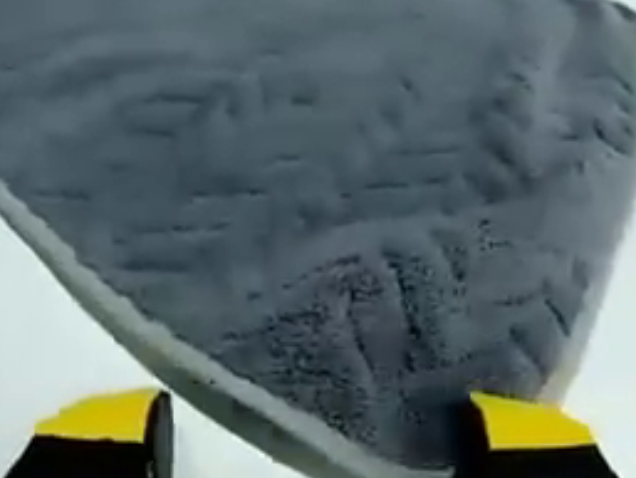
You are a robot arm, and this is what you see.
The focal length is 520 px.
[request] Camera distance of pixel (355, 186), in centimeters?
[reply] 17.7 cm
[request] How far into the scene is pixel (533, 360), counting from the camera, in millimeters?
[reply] 137 mm
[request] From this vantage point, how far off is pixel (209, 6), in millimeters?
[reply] 255 mm
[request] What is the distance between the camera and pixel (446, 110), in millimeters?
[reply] 205 mm
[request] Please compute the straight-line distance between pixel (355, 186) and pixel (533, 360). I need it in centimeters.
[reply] 8.2 cm
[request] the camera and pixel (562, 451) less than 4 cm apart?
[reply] no
